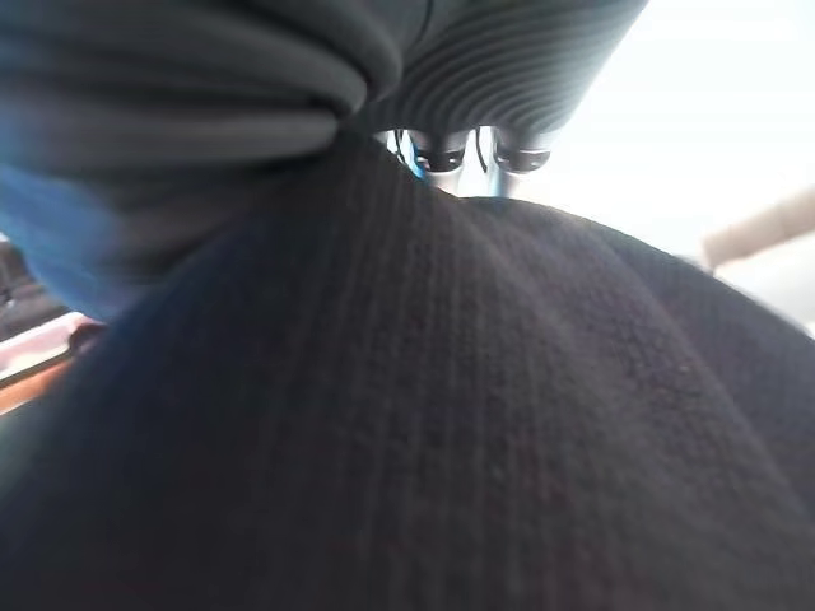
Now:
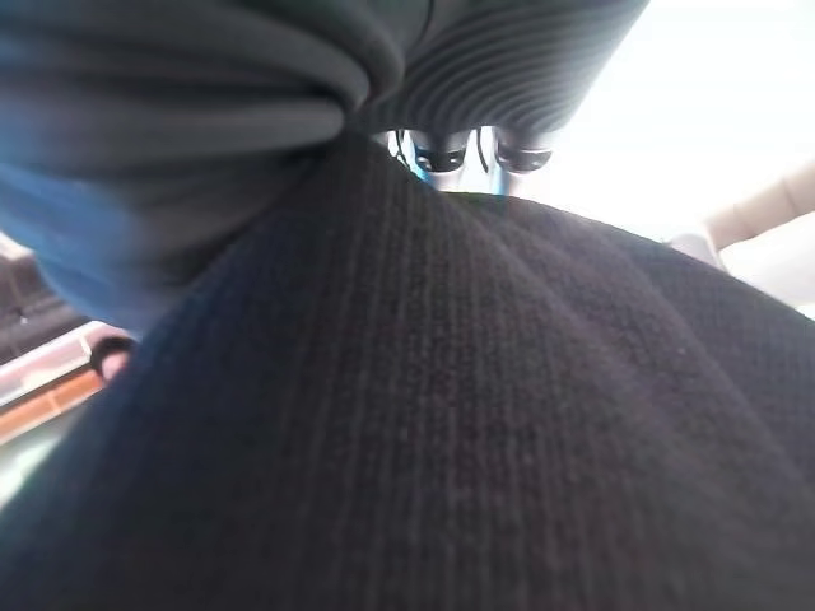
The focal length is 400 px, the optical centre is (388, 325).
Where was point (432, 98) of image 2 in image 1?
on the gripper
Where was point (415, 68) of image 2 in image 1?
on the gripper
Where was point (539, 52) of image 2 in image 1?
on the gripper
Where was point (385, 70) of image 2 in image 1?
on the gripper
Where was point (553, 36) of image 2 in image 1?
on the gripper
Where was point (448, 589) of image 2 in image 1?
on the gripper
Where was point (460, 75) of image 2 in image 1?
on the gripper
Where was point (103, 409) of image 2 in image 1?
on the gripper
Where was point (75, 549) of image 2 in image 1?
on the gripper
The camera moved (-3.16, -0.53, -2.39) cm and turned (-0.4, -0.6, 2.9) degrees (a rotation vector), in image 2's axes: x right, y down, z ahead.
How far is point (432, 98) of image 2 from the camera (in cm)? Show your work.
In image 1: it moves with the camera, so can't triangulate
Depth by eye ≈ 8.5 cm
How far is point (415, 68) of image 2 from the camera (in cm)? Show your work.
In image 1: it moves with the camera, so can't triangulate
Depth by eye ≈ 7.5 cm
